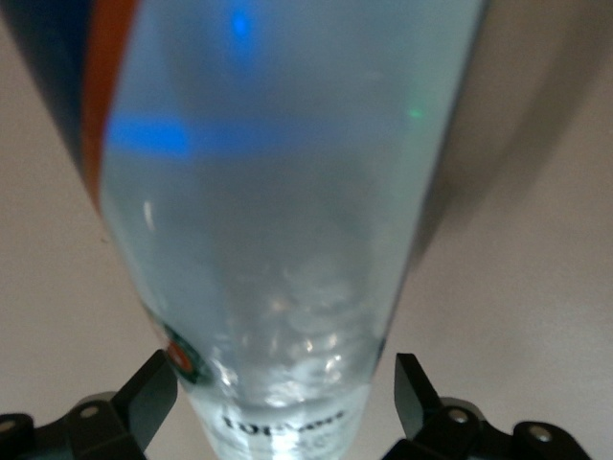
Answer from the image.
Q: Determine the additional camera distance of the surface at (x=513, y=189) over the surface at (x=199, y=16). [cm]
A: 5
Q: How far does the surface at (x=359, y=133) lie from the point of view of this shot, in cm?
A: 11
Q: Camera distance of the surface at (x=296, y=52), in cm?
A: 10
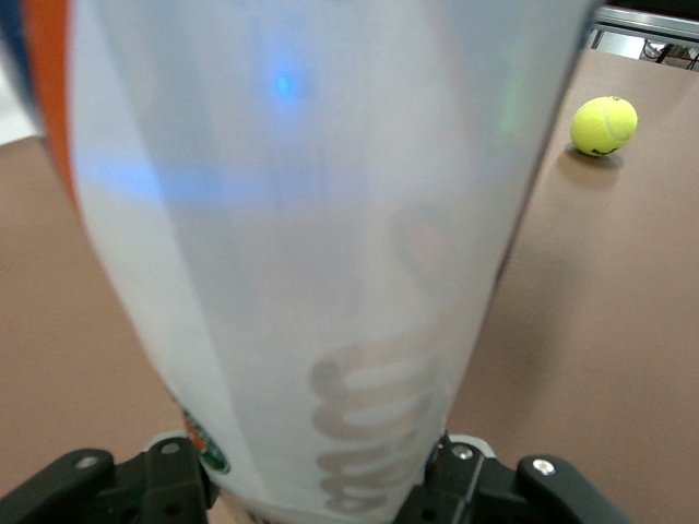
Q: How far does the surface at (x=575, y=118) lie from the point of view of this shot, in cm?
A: 50
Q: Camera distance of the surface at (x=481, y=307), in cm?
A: 21
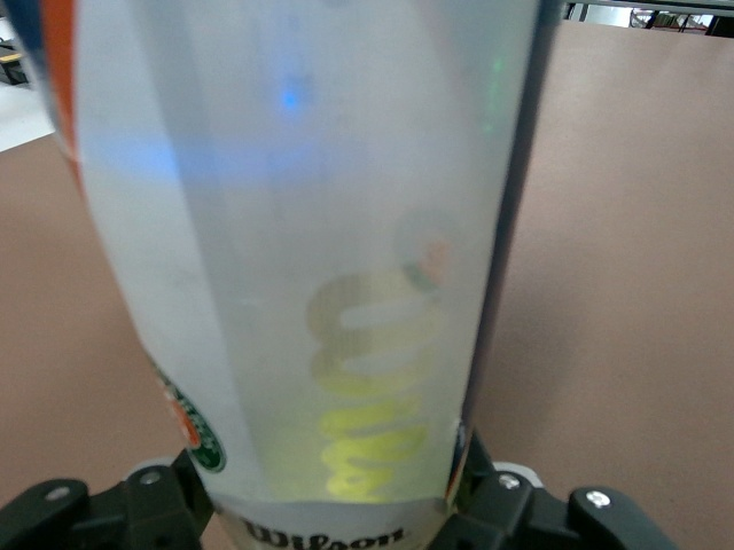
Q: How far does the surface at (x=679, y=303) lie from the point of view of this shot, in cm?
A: 29
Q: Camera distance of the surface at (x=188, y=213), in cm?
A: 6
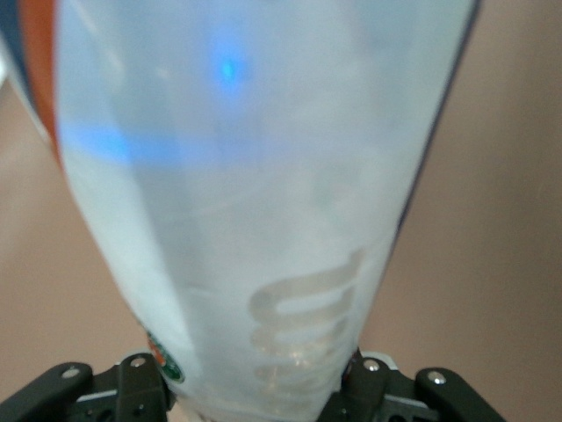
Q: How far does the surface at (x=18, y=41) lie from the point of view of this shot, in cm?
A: 16
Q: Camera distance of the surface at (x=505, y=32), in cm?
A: 32
